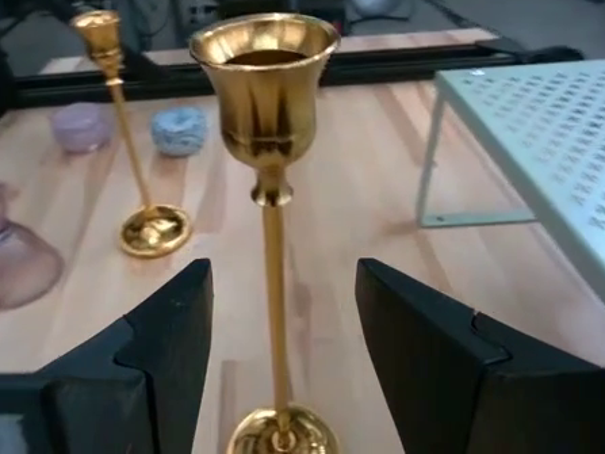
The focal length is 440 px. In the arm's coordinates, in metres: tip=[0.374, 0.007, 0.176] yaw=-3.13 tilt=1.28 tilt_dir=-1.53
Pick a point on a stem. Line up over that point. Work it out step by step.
Stem: pixel (275, 224)
Spot straight below the gripper: below the picture
Offset right in the picture ≈ -0.004 m
Offset up in the picture ≈ 0.022 m
Picture right, in the arm's axes = (cos(yaw), sin(yaw)) = (cos(-3.13), sin(-3.13)) = (-1.000, -0.012)
Picture up, in the arm's axes = (-sin(yaw), cos(yaw)) = (0.012, -1.000)
Move = offset right × picture right + offset up × picture up = -0.004 × (-1.000, -0.012) + 0.022 × (0.012, -1.000) = (0.004, -0.022) m
Goal = tip + move = (0.374, 0.007) + (0.004, -0.022) = (0.378, -0.015) m
Length of the move = √(0.004² + (-0.022)²) = 0.022 m
Lined up already (within 0.02 m)? 0.022 ≥ 0.02, so no
